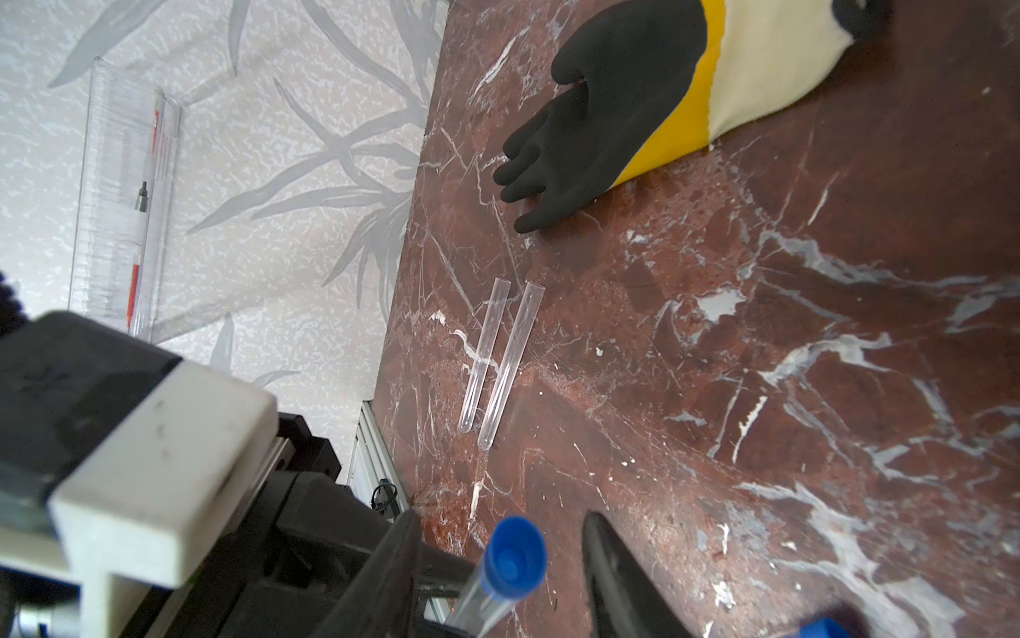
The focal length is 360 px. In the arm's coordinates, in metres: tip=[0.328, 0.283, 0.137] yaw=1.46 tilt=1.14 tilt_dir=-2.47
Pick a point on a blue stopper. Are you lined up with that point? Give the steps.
Blue stopper: at (515, 559)
Going straight down, the gripper lands at: (500, 525)
Gap right in the picture ≈ 0.005 m
Gap up in the picture ≈ -0.007 m
Picture right, in the arm's axes = (cos(yaw), sin(yaw)) = (cos(1.46), sin(1.46)) = (0.111, 0.994)
Picture up, in the arm's axes = (-sin(yaw), cos(yaw)) = (-0.994, 0.111)
Move = gap right * picture right + gap up * picture up = 0.005 * (0.111, 0.994) + (-0.007) * (-0.994, 0.111) = (0.008, 0.004) m
Goal = tip + move = (0.328, 0.283) + (0.008, 0.004) = (0.336, 0.287) m
Length of the move = sqrt(0.008^2 + 0.004^2) = 0.009 m
Lined up (within 0.02 m)? 0.009 < 0.02, so yes
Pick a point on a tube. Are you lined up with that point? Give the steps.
Tube: at (501, 286)
Going straight down, the gripper lands at: (500, 525)
Gap right in the picture ≈ -0.184 m
Gap up in the picture ≈ 0.136 m
Picture right, in the arm's axes = (cos(yaw), sin(yaw)) = (cos(1.46), sin(1.46)) = (0.111, 0.994)
Picture up, in the arm's axes = (-sin(yaw), cos(yaw)) = (-0.994, 0.111)
Move = gap right * picture right + gap up * picture up = -0.184 * (0.111, 0.994) + 0.136 * (-0.994, 0.111) = (-0.156, -0.168) m
Goal = tip + move = (0.328, 0.283) + (-0.156, -0.168) = (0.172, 0.115) m
Length of the move = sqrt((-0.156)^2 + (-0.168)^2) = 0.229 m
Lined up (within 0.02 m)? 0.229 >= 0.02, so no
